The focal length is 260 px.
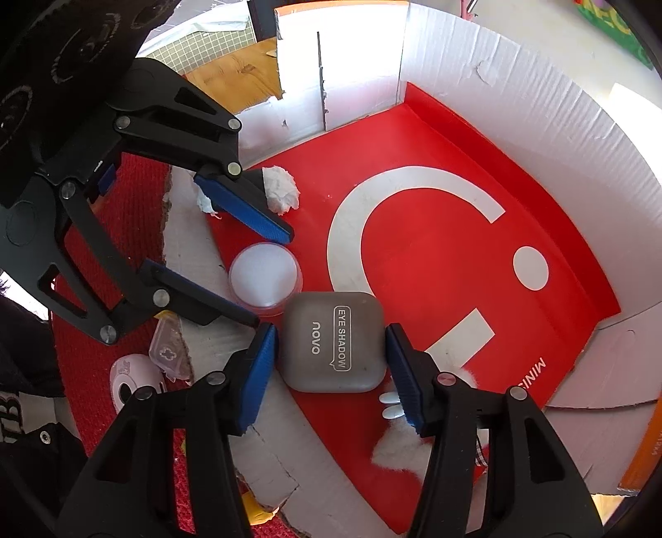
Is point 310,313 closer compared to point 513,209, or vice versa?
point 310,313

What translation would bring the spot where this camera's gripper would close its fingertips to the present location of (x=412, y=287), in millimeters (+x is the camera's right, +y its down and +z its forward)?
(45, -27, 5)

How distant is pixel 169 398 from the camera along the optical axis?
0.064 metres

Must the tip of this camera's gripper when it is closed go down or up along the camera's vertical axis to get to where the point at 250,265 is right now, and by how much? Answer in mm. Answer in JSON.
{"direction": "up", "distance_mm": 39}

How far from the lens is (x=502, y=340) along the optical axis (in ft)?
0.388

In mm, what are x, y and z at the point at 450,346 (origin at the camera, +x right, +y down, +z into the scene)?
(64, 41, 120)

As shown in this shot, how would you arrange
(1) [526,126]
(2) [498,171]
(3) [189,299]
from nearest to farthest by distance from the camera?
(3) [189,299] < (1) [526,126] < (2) [498,171]

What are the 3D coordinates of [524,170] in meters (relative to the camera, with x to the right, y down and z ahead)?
(0.151, -0.076, 0.144)

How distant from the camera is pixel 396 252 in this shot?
0.143 m

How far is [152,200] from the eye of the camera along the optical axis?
0.167 meters

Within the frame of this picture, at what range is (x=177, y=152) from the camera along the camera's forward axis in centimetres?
9.0

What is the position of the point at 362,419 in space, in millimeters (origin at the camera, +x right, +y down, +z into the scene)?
(17, 74, 110)

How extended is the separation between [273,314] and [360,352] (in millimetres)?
51

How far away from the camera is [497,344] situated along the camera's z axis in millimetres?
118

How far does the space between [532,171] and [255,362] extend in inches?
8.65

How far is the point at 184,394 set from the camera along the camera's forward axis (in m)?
0.068

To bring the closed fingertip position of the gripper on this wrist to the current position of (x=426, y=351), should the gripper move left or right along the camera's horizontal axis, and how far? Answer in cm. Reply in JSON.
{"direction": "right", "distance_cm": 4.9}

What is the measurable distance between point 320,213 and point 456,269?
8.9 centimetres

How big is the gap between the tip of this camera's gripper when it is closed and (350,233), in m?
0.062

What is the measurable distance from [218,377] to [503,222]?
18.9 centimetres

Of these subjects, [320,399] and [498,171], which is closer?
[320,399]

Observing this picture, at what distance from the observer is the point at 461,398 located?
0.203 feet

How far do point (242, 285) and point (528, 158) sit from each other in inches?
8.67

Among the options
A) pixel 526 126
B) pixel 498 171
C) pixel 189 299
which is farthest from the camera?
pixel 498 171

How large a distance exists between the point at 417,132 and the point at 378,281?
0.142 m

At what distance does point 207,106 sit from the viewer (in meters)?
0.098
